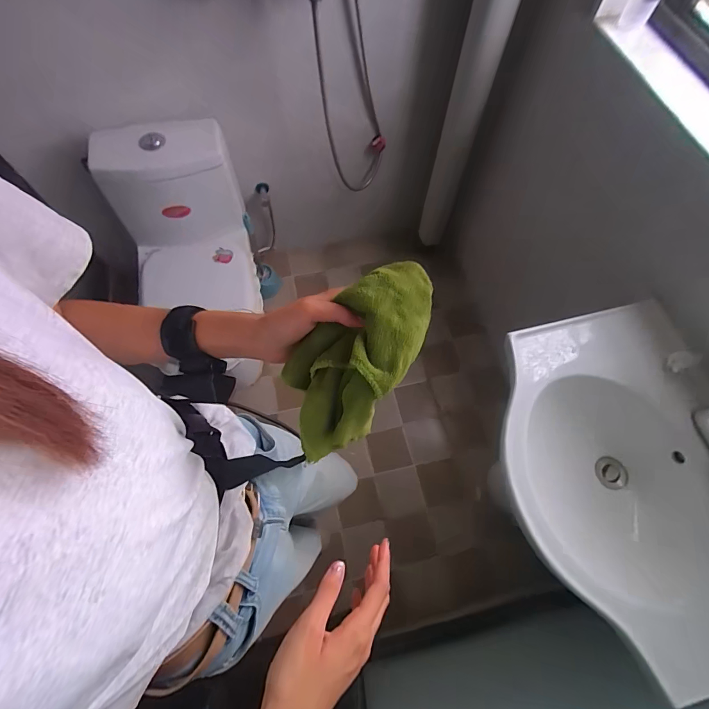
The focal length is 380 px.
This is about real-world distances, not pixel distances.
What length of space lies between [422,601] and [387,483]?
378mm

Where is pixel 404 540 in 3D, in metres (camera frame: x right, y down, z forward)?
(0.175, 0.644, 1.305)

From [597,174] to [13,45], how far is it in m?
1.546

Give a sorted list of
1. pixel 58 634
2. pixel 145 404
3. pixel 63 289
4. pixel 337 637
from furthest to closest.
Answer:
pixel 63 289 > pixel 337 637 > pixel 145 404 > pixel 58 634

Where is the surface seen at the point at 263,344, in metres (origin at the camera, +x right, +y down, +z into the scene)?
(-0.081, -0.009, 0.334)

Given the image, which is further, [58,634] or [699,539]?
[699,539]

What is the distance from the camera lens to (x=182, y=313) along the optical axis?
362mm

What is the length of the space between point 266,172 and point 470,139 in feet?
2.643

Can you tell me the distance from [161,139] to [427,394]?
4.046ft

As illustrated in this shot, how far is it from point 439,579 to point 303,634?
1149 mm

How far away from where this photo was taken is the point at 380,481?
1367mm

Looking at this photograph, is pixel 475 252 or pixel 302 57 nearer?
pixel 302 57

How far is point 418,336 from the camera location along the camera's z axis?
0.313m

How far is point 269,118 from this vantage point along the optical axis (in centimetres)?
121.0

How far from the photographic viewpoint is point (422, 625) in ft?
3.798

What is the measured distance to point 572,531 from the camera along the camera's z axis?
793 mm

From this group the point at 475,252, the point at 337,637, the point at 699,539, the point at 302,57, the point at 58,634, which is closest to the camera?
the point at 58,634

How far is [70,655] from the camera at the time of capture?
7.18 inches

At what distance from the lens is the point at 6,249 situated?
0.265m

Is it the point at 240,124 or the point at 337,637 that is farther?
the point at 240,124

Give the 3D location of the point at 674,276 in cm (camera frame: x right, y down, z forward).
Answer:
(68.2, -16.6, 80.0)

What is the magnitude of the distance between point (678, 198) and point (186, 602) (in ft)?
3.352

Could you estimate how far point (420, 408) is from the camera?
1507mm
